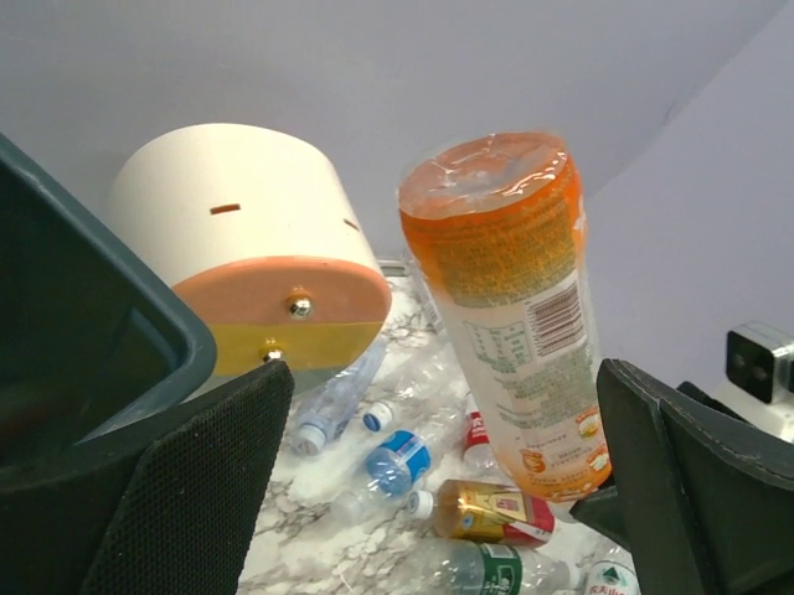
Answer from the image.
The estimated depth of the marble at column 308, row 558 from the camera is 53.5 centimeters.
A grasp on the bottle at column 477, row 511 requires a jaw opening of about 6.2 centimeters.
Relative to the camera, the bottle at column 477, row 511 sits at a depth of 60.8 centimeters.
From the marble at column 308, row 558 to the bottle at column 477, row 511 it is 18.6 centimeters.
